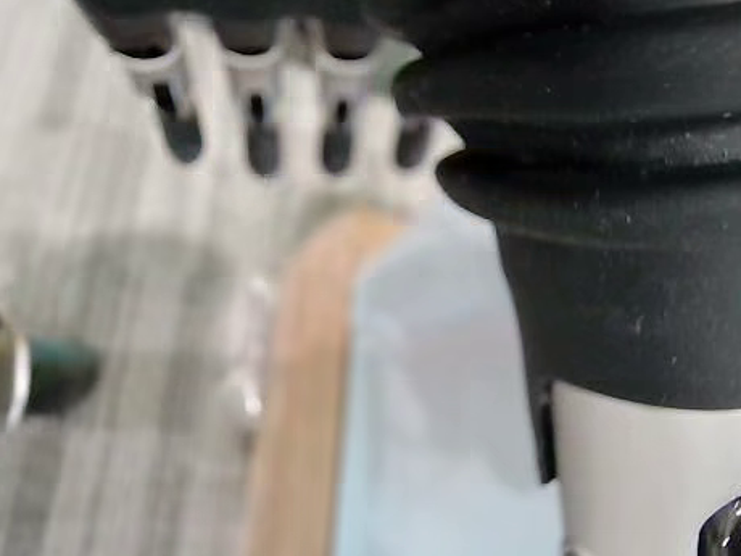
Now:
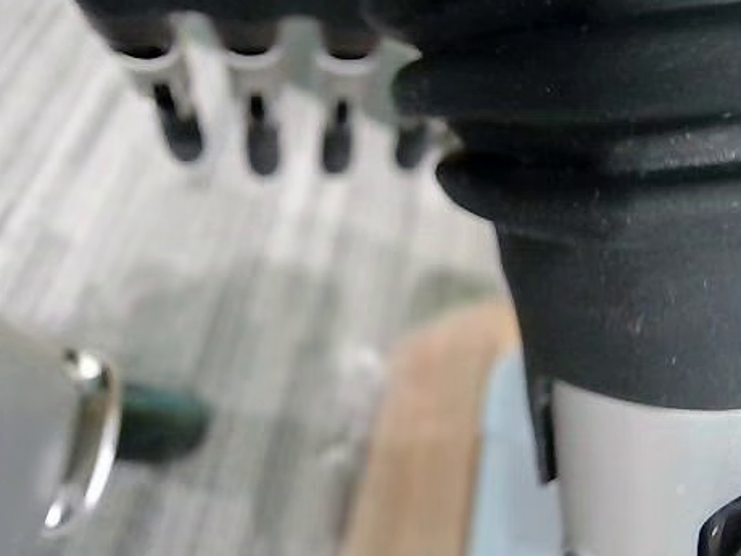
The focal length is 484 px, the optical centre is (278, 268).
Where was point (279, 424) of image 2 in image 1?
[175, 358]
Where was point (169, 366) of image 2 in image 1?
[53, 315]
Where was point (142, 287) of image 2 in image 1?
[11, 239]
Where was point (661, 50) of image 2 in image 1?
on the gripper
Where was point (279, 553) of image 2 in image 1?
[188, 473]
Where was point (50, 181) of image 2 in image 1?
out of view
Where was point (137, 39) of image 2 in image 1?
on the gripper
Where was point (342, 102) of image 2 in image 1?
on the gripper
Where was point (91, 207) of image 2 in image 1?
out of view
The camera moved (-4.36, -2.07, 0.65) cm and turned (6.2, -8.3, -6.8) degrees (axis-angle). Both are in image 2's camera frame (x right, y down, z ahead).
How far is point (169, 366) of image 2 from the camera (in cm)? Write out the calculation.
Same point in image 1: (53, 315)
Lens distortion: small
Without the rotation = (53, 315) rotated by (-6.2, 8.3, 6.8) degrees = (124, 342)
Parallax in x = 124 - 169 = -45 px
Pixels from centre = 124 - 278 = -154 px
Depth = (focal length * move right - pixels from centre * move ahead) / parallax = (484 * (-4.36) - (-154) * 0.65) / (-45) = (-2110.24 - (-100.1)) / (-45) = -2010.14 / (-45) = 44.7 cm
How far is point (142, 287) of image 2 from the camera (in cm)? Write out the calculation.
Same point in image 1: (11, 239)
Lens distortion: small
Without the rotation = (11, 239) rotated by (-6.2, 8.3, 6.8) degrees = (99, 266)
Parallax in x = 99 - 142 = -43 px
Pixels from centre = 99 - 278 = -179 px
Depth = (focal length * move right - pixels from centre * move ahead) / parallax = (484 * (-4.36) - (-179) * 0.65) / (-43) = (-2110.24 - (-116.35)) / (-43) = -1993.89 / (-43) = 46.4 cm
